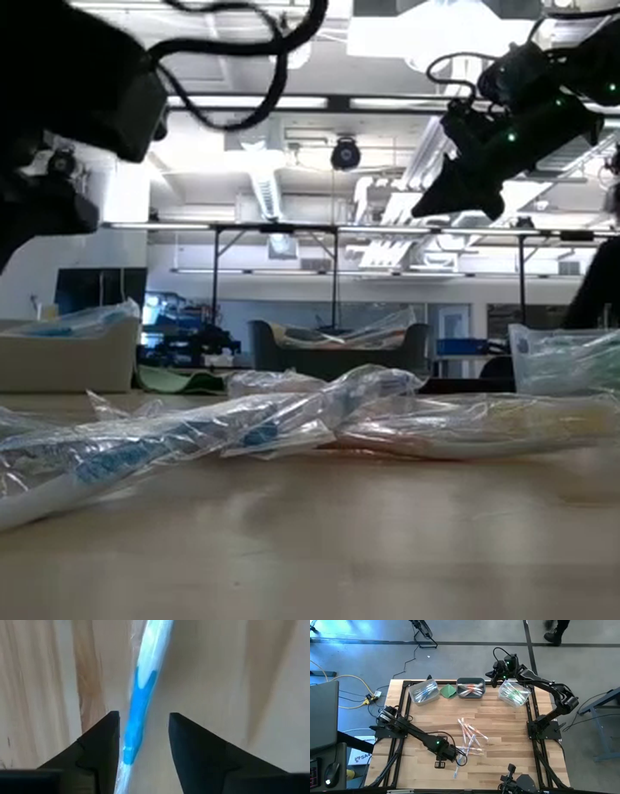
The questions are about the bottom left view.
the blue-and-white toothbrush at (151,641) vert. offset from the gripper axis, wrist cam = up 36 millimeters
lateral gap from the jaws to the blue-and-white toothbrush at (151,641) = right 5 millimeters
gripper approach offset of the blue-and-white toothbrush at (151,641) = 25 millimeters
